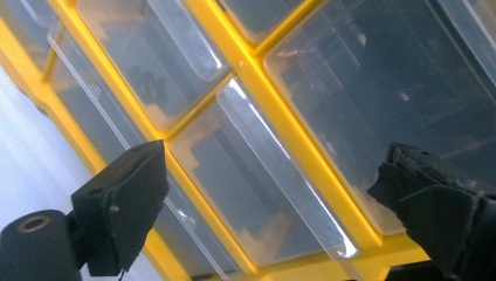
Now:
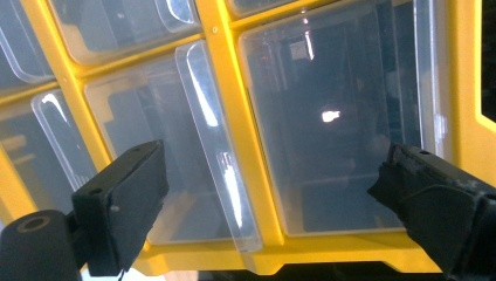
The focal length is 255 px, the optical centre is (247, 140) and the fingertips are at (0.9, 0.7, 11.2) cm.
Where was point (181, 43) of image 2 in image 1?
[221, 85]
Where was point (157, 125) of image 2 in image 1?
[238, 159]
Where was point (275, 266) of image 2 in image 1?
[381, 270]
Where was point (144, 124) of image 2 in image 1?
[228, 161]
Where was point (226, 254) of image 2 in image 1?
[326, 265]
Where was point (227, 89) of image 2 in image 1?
[269, 110]
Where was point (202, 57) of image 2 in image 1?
[238, 91]
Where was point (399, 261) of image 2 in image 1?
out of view
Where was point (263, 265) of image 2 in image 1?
[367, 271]
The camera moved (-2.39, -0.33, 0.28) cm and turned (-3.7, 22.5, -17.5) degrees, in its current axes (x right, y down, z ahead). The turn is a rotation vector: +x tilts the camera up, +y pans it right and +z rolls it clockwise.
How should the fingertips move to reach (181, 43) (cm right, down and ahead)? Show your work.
Same point in image 1: (221, 85)
Lens distortion: small
With the camera's turn undone = (221, 85) rotated by (3.7, -22.5, 17.5) degrees = (134, 38)
Parallax in x = 134 - 181 = -47 px
Pixels from centre = 134 - 247 = -113 px
Depth = (focal length · move right - pixels from centre · move ahead) / parallax = (255 · (-2.39) - (-113) · 0.28) / (-47) = (-609.45 - (-31.64)) / (-47) = -577.81 / (-47) = 12.3 cm
Right of the camera = (x - centre x) · depth / focal length = (181 - 247) · 12.3 / 255 = -3.2 cm
Down from the camera = (y - centre y) · depth / focal length = (43 - 140) · 12.3 / 255 = -4.7 cm
From the fingertips = (right, down, depth) - fingertips = (-3.2, -4.7, 12.3) - (0.9, 0.7, 11.2) = (-4.1, -5.4, 1.1) cm
Between the fingers? no
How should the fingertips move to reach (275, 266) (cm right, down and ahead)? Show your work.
Same point in image 1: (381, 270)
Lens distortion: small
With the camera's turn undone = (381, 270) rotated by (3.7, -22.5, 17.5) degrees = (233, 256)
Parallax in x = 233 - 275 = -42 px
Pixels from centre = 233 - 247 = -14 px
Depth = (focal length · move right - pixels from centre · move ahead) / parallax = (255 · (-2.39) - (-14) · 0.28) / (-42) = (-609.45 - (-3.92)) / (-42) = -605.53 / (-42) = 14.4 cm
Right of the camera = (x - centre x) · depth / focal length = (275 - 247) · 14.4 / 255 = 1.6 cm
Down from the camera = (y - centre y) · depth / focal length = (266 - 140) · 14.4 / 255 = 7.1 cm
From the fingertips = (right, down, depth) - fingertips = (1.6, 7.1, 14.4) - (0.9, 0.7, 11.2) = (0.7, 6.4, 3.2) cm
Between the fingers? no
